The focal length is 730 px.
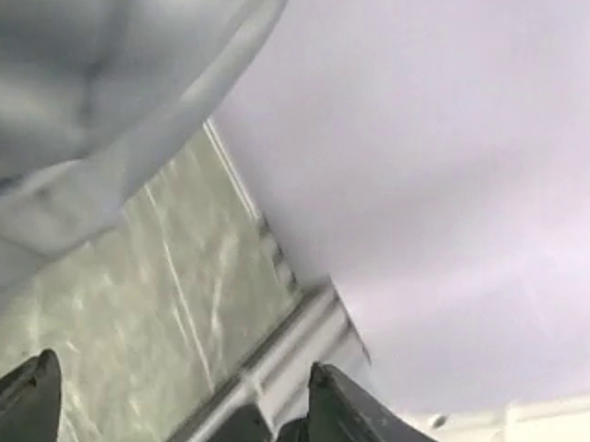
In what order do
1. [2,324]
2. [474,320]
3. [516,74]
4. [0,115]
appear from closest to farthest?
[0,115] → [2,324] → [516,74] → [474,320]

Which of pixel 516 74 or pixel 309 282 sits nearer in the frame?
pixel 516 74

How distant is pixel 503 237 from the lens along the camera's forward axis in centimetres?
62.9

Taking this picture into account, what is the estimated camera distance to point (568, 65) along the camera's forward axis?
56.6 centimetres

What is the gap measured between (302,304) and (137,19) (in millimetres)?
537

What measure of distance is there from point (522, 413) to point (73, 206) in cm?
24.3

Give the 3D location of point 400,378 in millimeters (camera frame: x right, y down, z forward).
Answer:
(103, 155, 717)

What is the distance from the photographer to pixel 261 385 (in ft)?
1.868

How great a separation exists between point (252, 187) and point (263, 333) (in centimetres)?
16.2

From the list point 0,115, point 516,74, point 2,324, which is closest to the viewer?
point 0,115

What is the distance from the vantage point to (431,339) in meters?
0.689

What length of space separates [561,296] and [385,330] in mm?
161

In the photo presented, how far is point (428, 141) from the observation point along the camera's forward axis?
62.6 centimetres

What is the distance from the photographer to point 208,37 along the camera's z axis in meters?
0.180

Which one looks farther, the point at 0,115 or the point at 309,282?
the point at 309,282

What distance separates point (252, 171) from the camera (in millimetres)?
691

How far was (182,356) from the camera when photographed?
20.08 inches

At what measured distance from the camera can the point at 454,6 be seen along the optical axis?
58.3 cm

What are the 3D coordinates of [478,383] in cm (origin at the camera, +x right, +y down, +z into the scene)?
(17.0, 15.3, 68.7)

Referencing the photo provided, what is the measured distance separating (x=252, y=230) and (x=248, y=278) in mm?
48

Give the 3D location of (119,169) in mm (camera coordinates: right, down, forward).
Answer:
(-48, -14, 196)

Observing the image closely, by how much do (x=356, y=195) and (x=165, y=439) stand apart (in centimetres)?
29.5
